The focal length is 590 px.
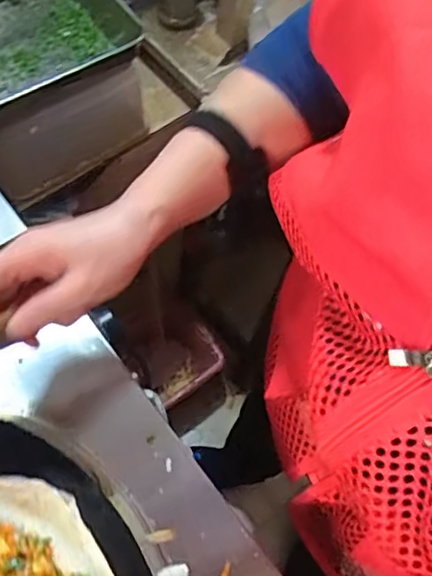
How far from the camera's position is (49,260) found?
37.5 centimetres

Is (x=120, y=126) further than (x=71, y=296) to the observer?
Yes

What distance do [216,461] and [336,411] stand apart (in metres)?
0.93

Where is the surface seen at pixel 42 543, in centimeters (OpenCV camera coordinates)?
(-11.8, 17.3, 40.0)

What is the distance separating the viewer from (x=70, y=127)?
2.176 ft

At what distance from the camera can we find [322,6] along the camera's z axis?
0.34 metres

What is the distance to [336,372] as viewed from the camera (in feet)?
1.07

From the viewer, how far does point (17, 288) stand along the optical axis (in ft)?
1.24

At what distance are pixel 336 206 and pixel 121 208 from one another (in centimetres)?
16.0

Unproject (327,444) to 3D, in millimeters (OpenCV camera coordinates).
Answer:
(60, 84, 326)

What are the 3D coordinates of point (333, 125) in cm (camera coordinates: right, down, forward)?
(9.3, -12.9, 47.3)

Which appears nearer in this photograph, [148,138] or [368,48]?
[368,48]

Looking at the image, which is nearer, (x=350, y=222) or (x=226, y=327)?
(x=350, y=222)

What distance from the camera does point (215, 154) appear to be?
40.7cm

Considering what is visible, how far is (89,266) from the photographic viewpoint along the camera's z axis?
0.37 meters

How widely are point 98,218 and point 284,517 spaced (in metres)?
0.98

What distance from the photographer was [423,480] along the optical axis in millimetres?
295

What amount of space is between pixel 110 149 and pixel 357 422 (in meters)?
0.53

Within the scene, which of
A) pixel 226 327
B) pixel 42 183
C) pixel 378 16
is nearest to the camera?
pixel 378 16

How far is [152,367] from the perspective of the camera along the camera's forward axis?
129.4 centimetres

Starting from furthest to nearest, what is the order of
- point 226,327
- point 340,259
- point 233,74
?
point 226,327, point 233,74, point 340,259

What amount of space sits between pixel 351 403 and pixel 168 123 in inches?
22.24

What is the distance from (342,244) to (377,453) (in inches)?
4.19
